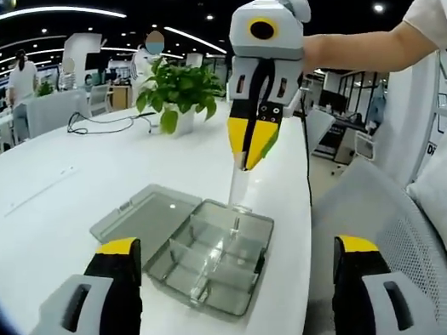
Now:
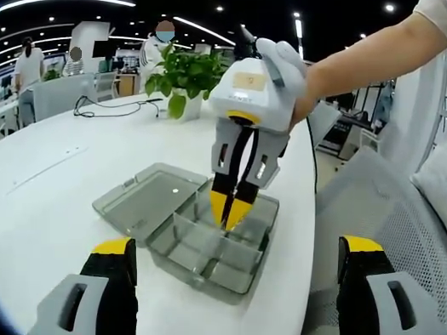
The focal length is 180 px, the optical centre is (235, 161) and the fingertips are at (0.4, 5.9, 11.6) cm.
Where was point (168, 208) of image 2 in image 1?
[164, 233]
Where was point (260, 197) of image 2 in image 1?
[255, 217]
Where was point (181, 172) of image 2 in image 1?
[175, 193]
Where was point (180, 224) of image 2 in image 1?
[176, 249]
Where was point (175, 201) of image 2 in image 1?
[171, 224]
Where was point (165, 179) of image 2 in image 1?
[160, 202]
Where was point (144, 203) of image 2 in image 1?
[140, 227]
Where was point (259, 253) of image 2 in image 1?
[255, 276]
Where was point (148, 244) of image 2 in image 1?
[146, 270]
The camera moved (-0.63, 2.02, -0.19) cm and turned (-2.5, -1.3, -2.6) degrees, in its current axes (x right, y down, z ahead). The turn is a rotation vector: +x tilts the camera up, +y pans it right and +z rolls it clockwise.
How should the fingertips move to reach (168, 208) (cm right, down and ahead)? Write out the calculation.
Match in image 1: (164, 233)
Lens distortion: too large to triangulate
Estimated depth: about 23.9 cm
Right of the camera: about -9.7 cm
Down from the camera: about 6.8 cm
From the fingertips = (right, down, depth) - fingertips = (-9.7, 6.8, 23.9) - (0.4, 5.9, 11.6) = (-10.1, 0.9, 12.3) cm
Would closing now pinch that exact spot? no
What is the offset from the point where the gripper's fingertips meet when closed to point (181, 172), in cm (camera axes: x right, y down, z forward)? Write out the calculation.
Match in image 1: (175, 193)
Lens distortion: too large to triangulate
Estimated depth: about 31.4 cm
Right of the camera: about -9.7 cm
Down from the camera: about 2.0 cm
From the fingertips = (right, down, depth) - fingertips = (-9.7, 2.0, 31.4) - (0.4, 5.9, 11.6) = (-10.1, -3.9, 19.8) cm
Would closing now pinch that exact spot? no
